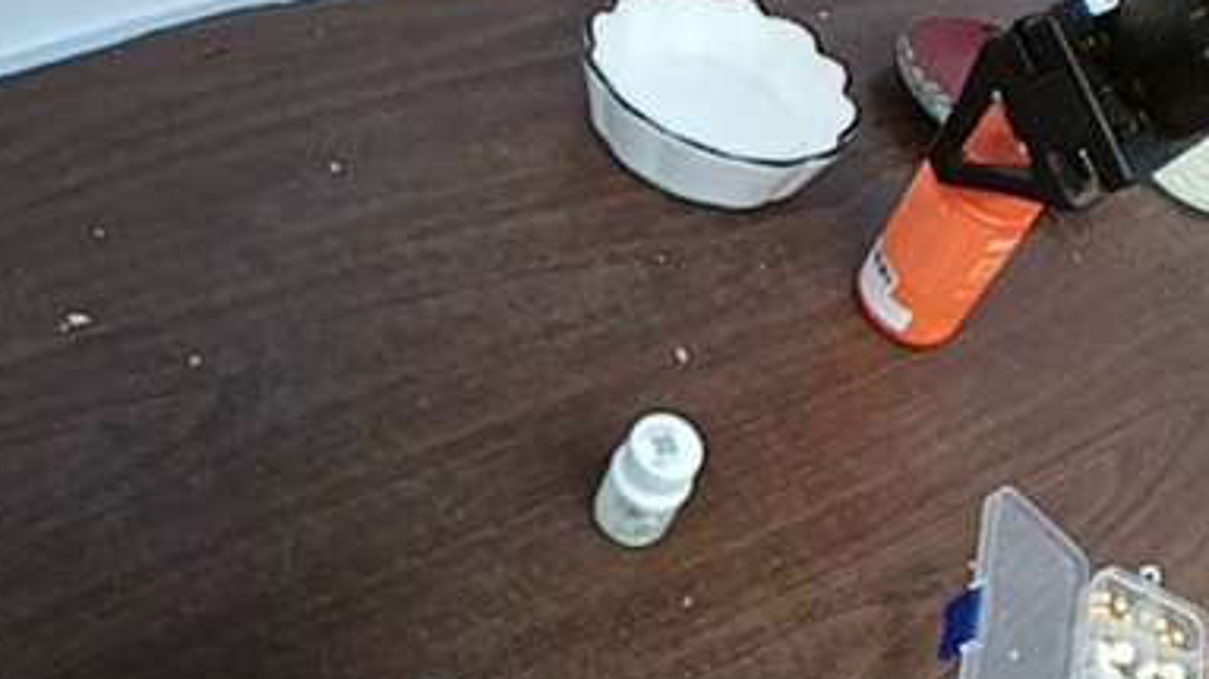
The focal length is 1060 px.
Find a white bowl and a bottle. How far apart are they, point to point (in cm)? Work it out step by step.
White bowl: pixel (721, 102), depth ≈ 52.7 cm
Bottle: pixel (658, 465), depth ≈ 35.4 cm
Difference across the image ≈ 19.8 cm
Depth difference = 52.7 − 35.4 = 17.3 cm
Straight-line distance = √(difference across the image² + depth difference²) = √(19.8² + 17.3²) = 26.3 cm
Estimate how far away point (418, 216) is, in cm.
46.5
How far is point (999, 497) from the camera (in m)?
0.38
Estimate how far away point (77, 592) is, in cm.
35.4
